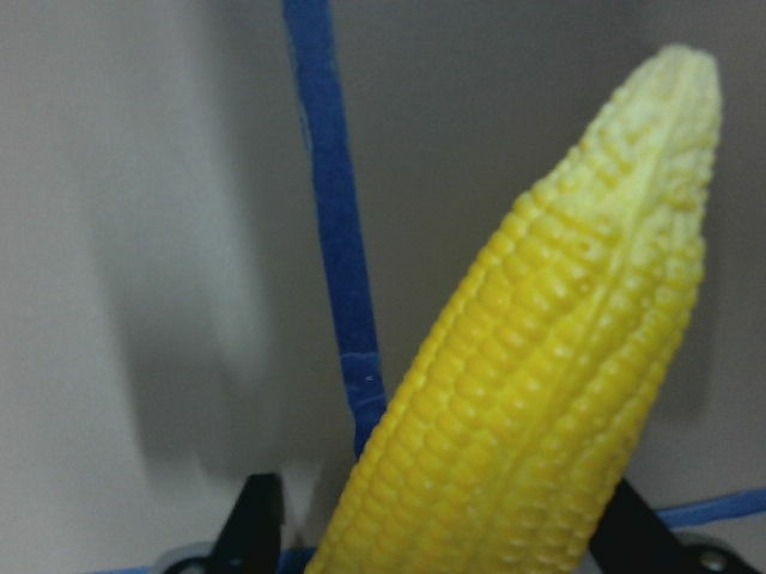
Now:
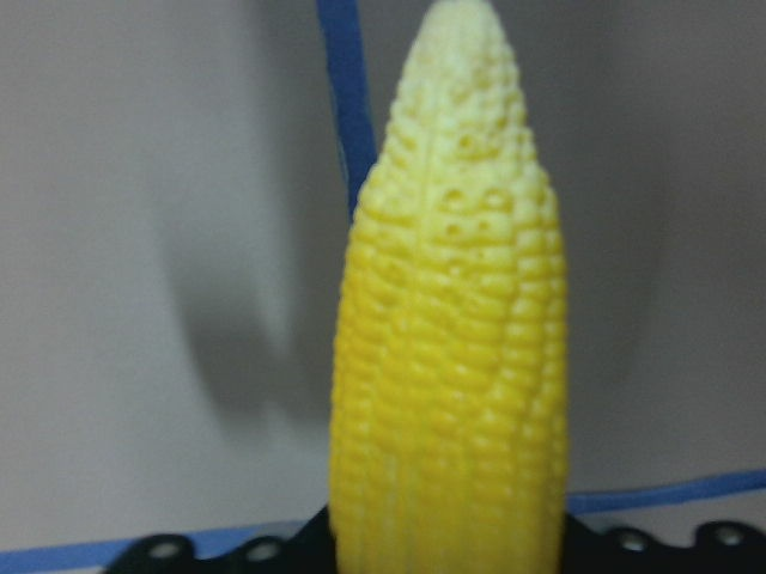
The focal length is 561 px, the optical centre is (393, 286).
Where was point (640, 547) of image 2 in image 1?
on the gripper
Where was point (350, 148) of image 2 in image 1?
[314, 112]
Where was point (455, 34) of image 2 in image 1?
moved
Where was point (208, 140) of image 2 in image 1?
[147, 103]
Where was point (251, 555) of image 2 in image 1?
on the gripper
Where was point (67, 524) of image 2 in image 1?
[5, 544]
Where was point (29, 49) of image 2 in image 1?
out of view
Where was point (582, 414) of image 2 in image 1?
hidden
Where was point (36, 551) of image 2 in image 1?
out of view
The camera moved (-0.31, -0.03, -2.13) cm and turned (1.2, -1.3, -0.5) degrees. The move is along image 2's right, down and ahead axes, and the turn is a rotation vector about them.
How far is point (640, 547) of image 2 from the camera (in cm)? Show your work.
Match in image 1: it moves with the camera, so can't triangulate
Depth ≈ 10.3 cm
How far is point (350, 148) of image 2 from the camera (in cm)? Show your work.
Match in image 1: (314, 112)
Lens distortion: small
Without the rotation = (314, 112) rotated by (-1.2, 1.3, 0.5) degrees = (329, 125)
Shift in y = 125 - 148 = -23 px
Pixels from centre = 125 - 286 = -161 px
Depth = (focal length × move down - pixels from centre × move ahead) / shift = (561 × (-0.03) - (-161) × (-2.13)) / (-23) = (-16.83 - 342.93) / (-23) = -359.76 / (-23) = 15.6 cm
